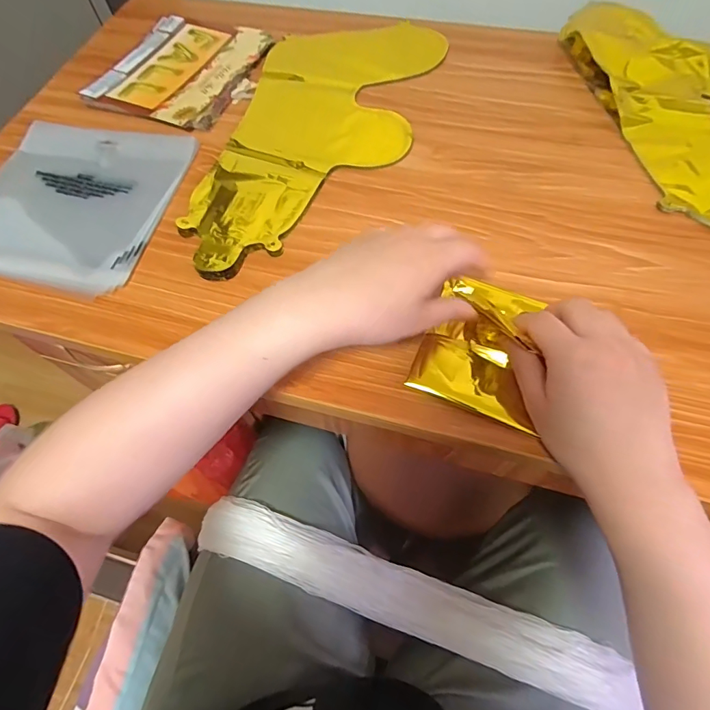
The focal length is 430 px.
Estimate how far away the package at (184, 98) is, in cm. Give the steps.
Edge pixels: (84, 87), (249, 97)
Actual size ≈ 20.4 cm
Size in the image = √((249 − 84)² + (97 − 87)²) = 165 px
Distance from the camera = focal length × actual size / size in the image = 430 × 20.4 / 165 = 53.2 cm
